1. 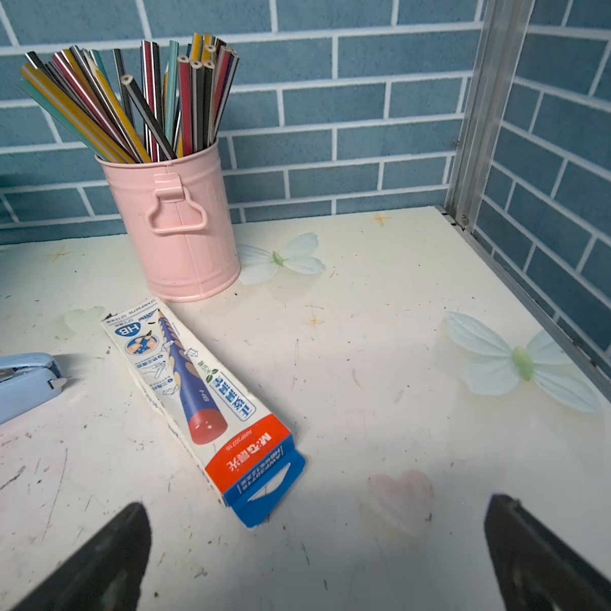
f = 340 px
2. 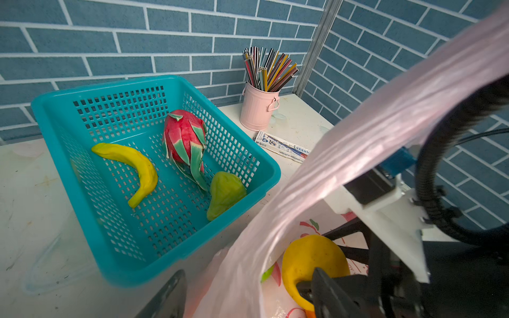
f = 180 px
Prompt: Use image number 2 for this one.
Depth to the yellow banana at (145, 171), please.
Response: 0.330 metres

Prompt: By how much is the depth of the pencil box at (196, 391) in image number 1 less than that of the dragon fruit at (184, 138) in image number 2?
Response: 0.112 metres

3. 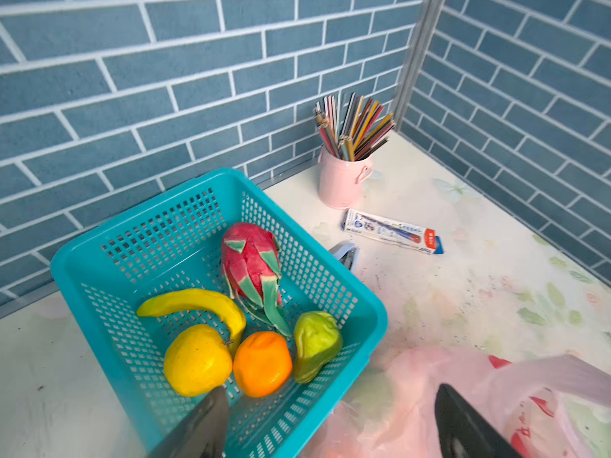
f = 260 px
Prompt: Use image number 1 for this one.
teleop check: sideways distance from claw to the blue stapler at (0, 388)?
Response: left 0.198 metres

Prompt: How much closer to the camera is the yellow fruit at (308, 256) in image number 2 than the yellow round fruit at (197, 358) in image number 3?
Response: 0.114 metres

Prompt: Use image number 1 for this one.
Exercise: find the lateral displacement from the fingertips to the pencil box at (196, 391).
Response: left 0.074 metres

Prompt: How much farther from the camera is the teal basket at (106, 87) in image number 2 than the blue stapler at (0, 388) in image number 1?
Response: 0.120 metres

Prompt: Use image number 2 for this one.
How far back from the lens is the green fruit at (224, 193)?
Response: 0.297 metres

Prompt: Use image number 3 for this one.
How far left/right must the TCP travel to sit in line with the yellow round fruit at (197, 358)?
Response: left 0.150 metres

